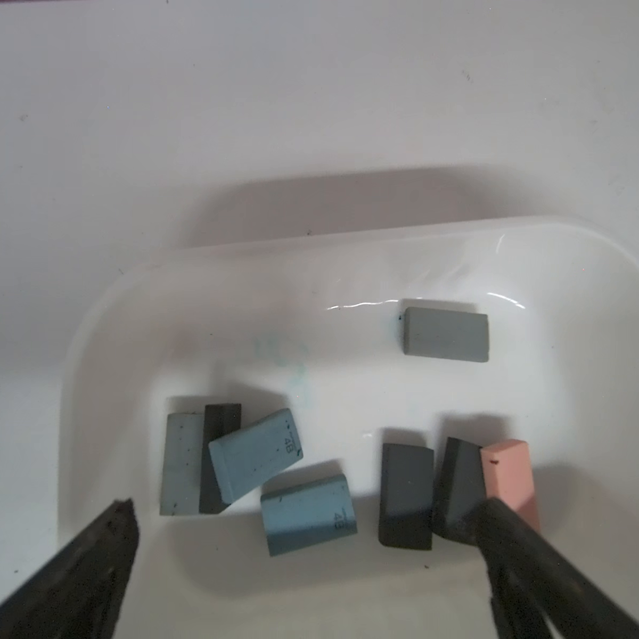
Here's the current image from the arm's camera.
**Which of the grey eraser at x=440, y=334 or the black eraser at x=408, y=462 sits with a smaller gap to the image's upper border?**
the grey eraser

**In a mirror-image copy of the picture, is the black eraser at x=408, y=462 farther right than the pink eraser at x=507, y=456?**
yes

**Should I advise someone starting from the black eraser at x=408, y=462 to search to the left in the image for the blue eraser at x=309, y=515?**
yes

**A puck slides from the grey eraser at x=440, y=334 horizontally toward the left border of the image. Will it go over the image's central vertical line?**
yes

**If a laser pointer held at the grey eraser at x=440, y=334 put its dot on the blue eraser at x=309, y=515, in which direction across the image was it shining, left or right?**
left

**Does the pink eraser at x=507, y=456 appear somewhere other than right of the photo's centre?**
no

